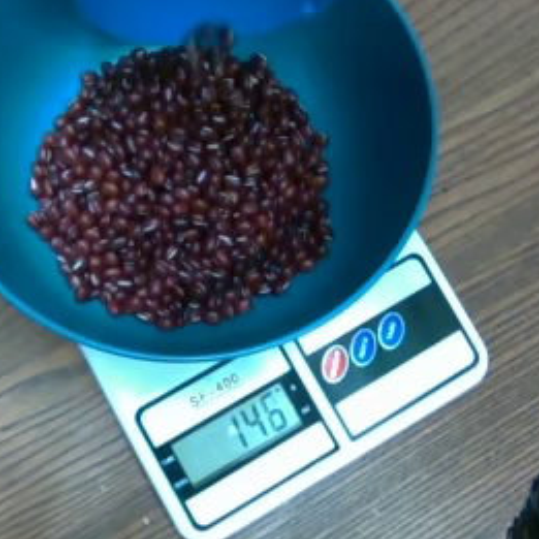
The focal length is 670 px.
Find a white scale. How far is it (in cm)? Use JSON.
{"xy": [244, 426], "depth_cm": 27.8}
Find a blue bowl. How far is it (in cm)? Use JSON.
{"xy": [19, 50], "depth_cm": 25.6}
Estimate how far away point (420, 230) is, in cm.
32.0
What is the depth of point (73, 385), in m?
0.297
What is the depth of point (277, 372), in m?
0.282
